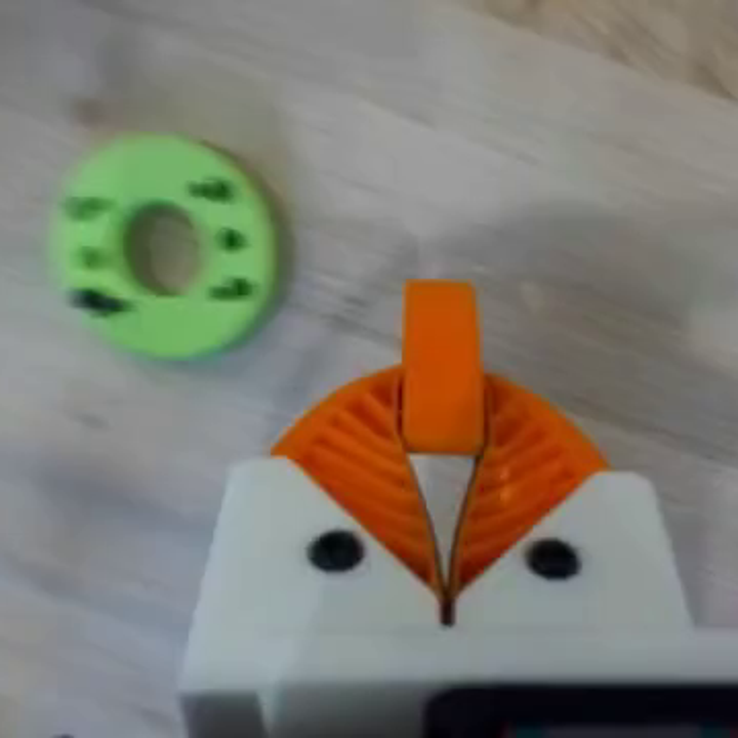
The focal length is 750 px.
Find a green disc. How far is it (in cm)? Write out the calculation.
Position in the image: (152, 173)
Edge pixels: (52, 247), (275, 247)
Apparent size = 275 - 52 = 223 px
Physical size: about 9.0 cm
Distance = focal length * physical size / apparent size = 750 * 9.0 / 223 = 30.3 cm
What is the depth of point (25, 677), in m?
0.344
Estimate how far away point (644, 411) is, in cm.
31.7
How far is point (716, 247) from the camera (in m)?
0.307
